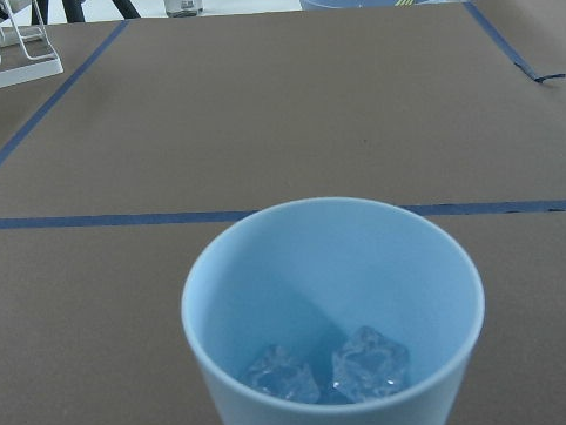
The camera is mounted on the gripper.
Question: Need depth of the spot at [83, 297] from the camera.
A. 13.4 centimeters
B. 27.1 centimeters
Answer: B.

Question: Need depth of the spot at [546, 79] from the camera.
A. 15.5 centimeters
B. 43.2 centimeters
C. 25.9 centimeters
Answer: B.

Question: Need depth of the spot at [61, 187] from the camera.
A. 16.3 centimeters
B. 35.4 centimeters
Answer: B.

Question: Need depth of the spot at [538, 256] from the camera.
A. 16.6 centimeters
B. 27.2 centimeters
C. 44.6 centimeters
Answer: B.

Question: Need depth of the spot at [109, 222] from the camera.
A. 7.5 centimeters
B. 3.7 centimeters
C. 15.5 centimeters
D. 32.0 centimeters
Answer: D.

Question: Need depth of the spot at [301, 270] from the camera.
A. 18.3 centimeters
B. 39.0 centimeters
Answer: A.

